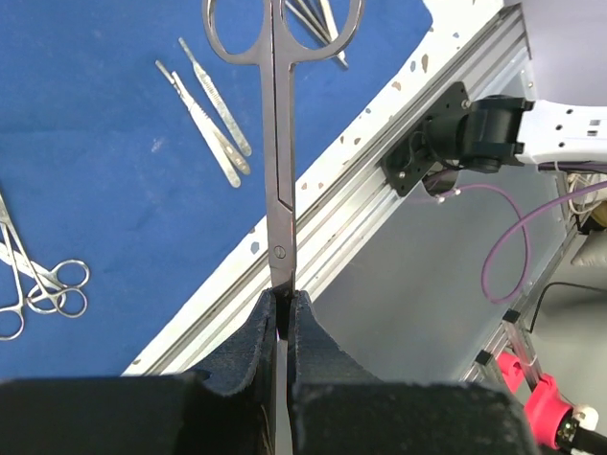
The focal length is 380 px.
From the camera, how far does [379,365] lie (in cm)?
59.1

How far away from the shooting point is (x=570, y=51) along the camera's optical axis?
23.94 inches

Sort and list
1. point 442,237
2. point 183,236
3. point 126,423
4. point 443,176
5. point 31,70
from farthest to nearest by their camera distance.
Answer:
point 442,237 → point 443,176 → point 183,236 → point 31,70 → point 126,423

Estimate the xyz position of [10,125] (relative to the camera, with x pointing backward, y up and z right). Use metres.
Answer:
(-0.285, 0.077, -0.223)

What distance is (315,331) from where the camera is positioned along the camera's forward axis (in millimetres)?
97

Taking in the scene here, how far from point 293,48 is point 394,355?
58.4 cm

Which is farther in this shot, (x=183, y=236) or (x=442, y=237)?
(x=442, y=237)

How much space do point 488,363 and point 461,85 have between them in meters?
0.548

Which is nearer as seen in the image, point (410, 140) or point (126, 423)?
point (126, 423)

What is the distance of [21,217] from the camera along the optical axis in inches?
11.81

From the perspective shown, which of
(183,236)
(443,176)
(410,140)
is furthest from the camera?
(443,176)

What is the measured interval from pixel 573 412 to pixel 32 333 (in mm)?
1041

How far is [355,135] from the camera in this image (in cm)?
48.1

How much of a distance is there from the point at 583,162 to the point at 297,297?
405 millimetres

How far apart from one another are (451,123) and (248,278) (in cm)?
33.0

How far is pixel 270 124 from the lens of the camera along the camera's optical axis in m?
0.117

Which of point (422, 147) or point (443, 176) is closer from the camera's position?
point (422, 147)

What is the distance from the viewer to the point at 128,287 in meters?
0.356

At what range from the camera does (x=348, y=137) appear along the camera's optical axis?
1.560ft

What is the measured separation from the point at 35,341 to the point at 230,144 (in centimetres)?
25.0

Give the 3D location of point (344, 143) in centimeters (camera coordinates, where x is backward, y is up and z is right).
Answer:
(-47.4, 10.7, 5.2)

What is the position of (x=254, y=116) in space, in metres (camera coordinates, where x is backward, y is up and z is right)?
(-0.395, 0.117, -0.052)

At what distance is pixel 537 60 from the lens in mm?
652
